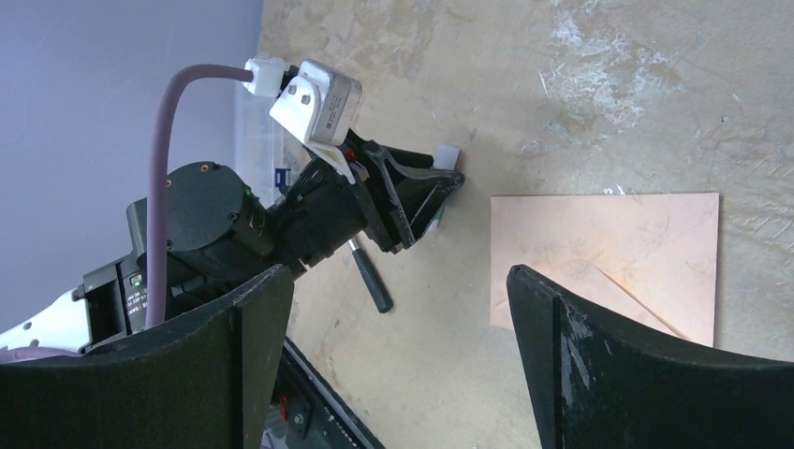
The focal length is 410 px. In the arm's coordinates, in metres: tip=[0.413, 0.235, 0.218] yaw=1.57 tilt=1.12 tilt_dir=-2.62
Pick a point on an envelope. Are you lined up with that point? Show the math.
Envelope: pixel (624, 247)
Spot straight below the gripper: (605, 282)
Error right in the picture ≈ 0.015 m
Error up in the picture ≈ 0.024 m
Picture right, in the arm's axes = (cos(yaw), sin(yaw)) = (cos(1.57), sin(1.57)) = (0.001, 1.000)
Picture up, in the arm's axes = (-sin(yaw), cos(yaw)) = (-1.000, 0.001)
Move = error right × picture right + error up × picture up = 0.015 × (0.001, 1.000) + 0.024 × (-1.000, 0.001) = (-0.024, 0.015) m
New position = tip + move = (0.413, 0.235) + (-0.024, 0.015) = (0.389, 0.250) m
Length of the move = √((-0.024)² + 0.015²) = 0.028 m
Lined up (within 0.02 m)? 0.028 ≥ 0.02, so no
